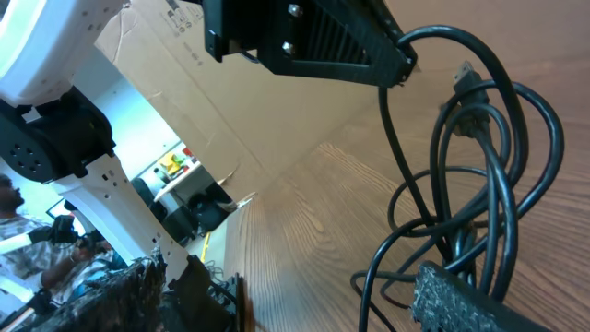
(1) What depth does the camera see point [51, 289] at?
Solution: 150.9 cm or so.
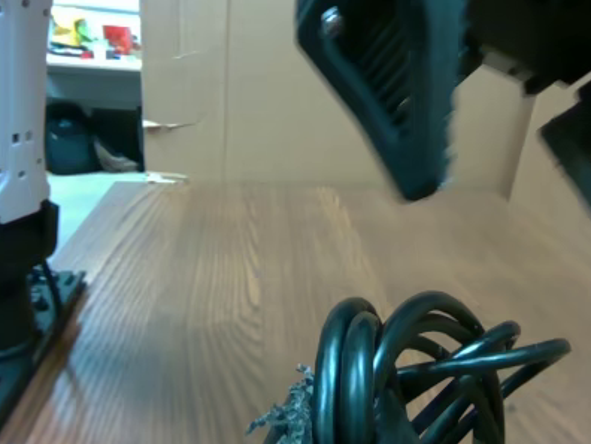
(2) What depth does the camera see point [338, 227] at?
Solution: 82.8 cm or so.
